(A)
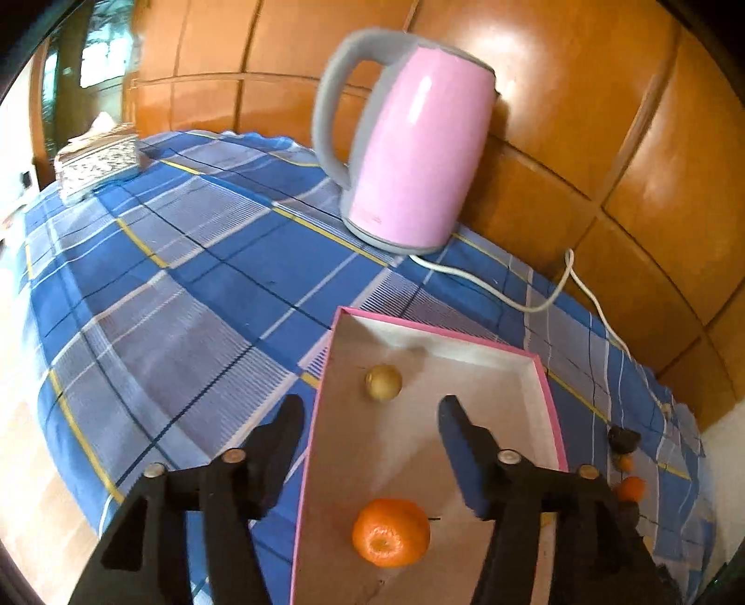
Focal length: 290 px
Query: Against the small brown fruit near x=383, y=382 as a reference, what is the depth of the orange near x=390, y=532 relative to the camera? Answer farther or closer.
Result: closer
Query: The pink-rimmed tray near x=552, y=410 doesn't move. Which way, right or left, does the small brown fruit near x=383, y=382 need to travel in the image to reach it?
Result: right
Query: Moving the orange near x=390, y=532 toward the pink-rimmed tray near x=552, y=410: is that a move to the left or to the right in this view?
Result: right
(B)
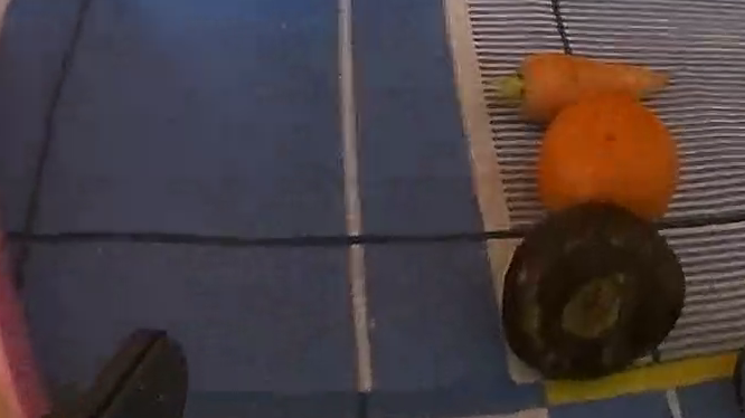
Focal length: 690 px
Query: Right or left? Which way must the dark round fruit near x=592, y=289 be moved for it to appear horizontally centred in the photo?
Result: left
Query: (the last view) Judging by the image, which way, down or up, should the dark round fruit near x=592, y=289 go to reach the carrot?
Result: up
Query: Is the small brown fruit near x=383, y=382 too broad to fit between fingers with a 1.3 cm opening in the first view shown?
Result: yes
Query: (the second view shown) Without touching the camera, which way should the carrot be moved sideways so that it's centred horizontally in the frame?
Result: left
